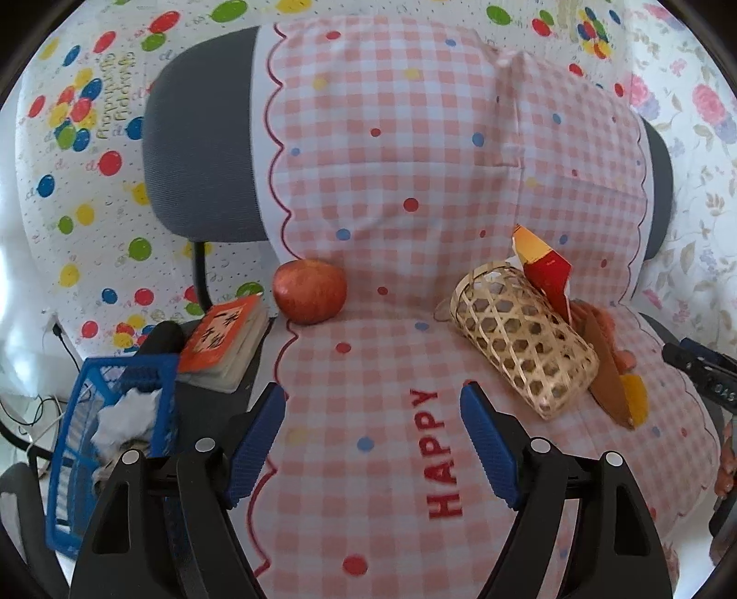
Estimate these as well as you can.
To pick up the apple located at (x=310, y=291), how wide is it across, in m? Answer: 0.081m
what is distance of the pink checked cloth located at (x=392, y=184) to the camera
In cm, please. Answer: 25.4cm
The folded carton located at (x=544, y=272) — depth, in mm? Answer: 184mm
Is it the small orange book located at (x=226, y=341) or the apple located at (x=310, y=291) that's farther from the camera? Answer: the apple
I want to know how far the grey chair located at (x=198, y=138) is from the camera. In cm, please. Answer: 21.5cm
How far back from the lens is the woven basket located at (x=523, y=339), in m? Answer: 0.192m
